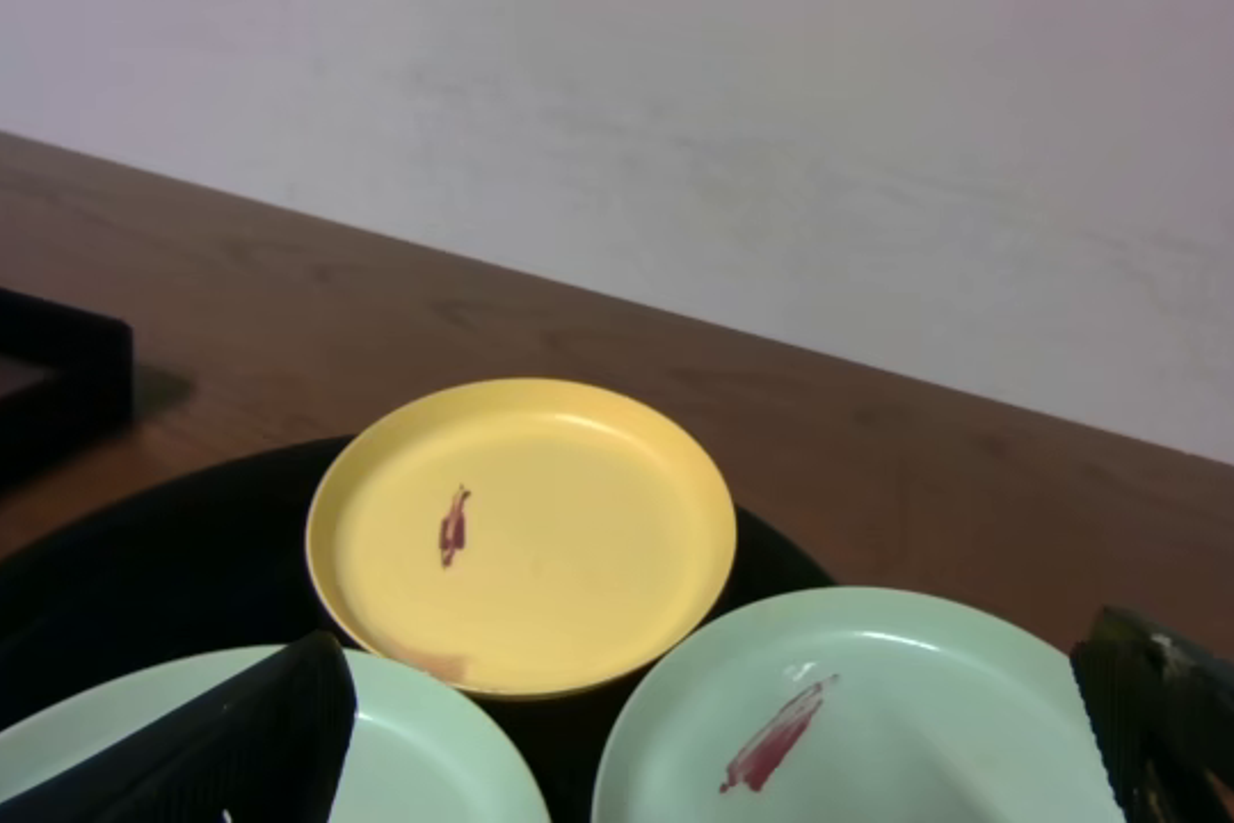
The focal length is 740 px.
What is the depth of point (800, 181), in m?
0.563
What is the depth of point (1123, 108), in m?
0.491
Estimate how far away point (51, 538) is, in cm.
29.8
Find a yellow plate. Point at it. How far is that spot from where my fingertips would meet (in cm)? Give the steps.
Where the fingertips would meet: pixel (693, 681), depth ≈ 9.5 cm
Yellow plate: pixel (522, 531), depth ≈ 34.3 cm
Ahead = object depth - fingertip depth = 34.3 - 9.5 = 24.8 cm
Right of the fingertips ≈ -8.0 cm
Down from the fingertips ≈ 2.2 cm
Distance = sqrt(ahead^2 + right^2 + down^2) = sqrt(24.8^2 + (-8.0)^2 + 2.2^2) = 26.2 cm
